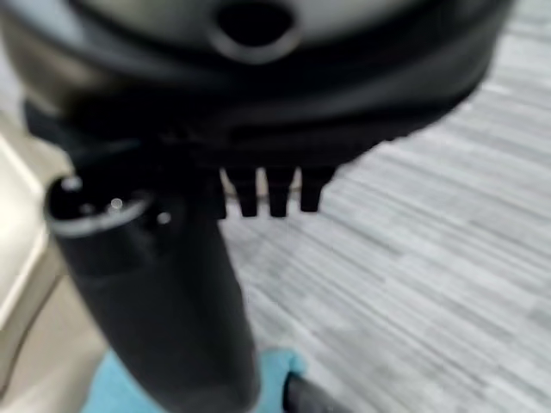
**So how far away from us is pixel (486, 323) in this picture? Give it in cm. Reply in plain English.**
The estimated depth of pixel (486, 323) from the camera is 51.1 cm.

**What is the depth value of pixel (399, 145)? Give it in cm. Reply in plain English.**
The depth of pixel (399, 145) is 71.8 cm.

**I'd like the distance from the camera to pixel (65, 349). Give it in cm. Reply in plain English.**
In this image, the depth of pixel (65, 349) is roughly 30.1 cm.

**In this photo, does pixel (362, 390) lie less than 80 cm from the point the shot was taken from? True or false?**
true

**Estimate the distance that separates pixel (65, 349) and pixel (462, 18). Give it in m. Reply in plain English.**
Pixel (462, 18) lies at a distance from pixel (65, 349) of about 0.423 m.

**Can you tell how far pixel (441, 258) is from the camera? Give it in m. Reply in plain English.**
In camera coordinates, pixel (441, 258) has a depth of 0.583 m.

